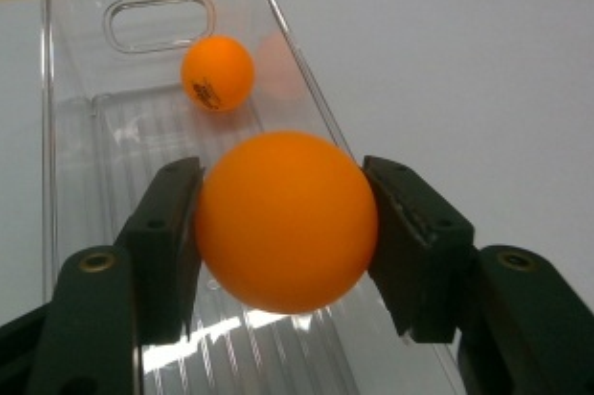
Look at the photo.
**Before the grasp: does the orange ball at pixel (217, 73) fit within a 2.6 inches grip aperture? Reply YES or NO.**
YES

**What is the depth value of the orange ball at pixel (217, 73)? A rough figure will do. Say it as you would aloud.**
eight inches

